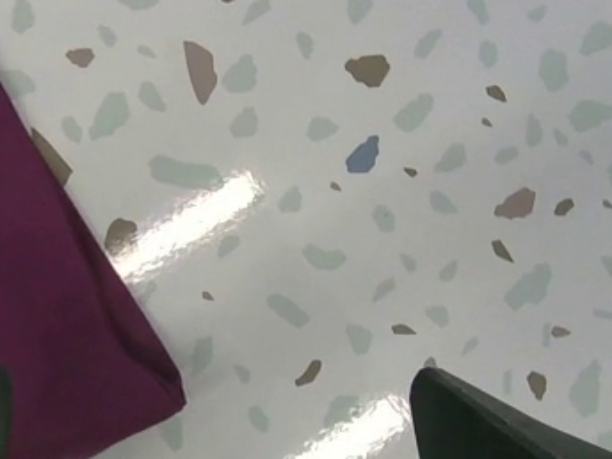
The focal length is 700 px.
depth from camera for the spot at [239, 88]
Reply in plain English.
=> Its depth is about 30.5 cm.
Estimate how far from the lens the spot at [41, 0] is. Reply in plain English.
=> Roughly 29.1 cm from the viewpoint.
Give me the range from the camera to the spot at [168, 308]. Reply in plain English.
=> The depth is 28.4 cm.
